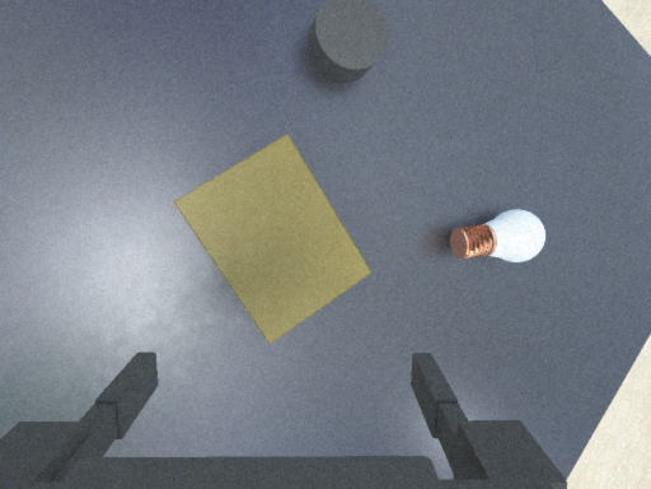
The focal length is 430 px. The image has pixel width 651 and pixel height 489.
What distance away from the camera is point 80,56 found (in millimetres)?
285

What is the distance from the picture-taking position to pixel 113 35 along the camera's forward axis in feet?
0.949

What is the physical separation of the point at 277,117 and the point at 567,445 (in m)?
0.394

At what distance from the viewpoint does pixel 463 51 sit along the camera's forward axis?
35.8cm

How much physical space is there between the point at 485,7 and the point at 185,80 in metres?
0.257

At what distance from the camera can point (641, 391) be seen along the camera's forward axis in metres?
1.438

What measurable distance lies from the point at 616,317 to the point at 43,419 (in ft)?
1.594

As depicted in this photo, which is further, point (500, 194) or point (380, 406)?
point (500, 194)

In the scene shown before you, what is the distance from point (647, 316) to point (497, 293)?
0.174 m

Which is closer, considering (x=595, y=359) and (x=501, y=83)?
(x=501, y=83)

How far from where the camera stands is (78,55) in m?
0.284

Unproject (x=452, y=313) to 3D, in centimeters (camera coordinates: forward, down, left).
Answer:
(36.3, 5.9, -10.8)

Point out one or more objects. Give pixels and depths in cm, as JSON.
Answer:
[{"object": "bulb", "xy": [501, 237], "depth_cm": 33.2}, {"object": "box", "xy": [274, 237], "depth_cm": 30.1}, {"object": "cap", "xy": [347, 38], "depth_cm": 30.1}]

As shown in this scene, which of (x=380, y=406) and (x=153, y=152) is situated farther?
(x=380, y=406)

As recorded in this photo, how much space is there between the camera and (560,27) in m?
0.382

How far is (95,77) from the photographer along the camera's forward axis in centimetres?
28.7

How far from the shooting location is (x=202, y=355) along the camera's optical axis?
311 millimetres

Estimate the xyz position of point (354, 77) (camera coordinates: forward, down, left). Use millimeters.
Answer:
(321, -126, -22)
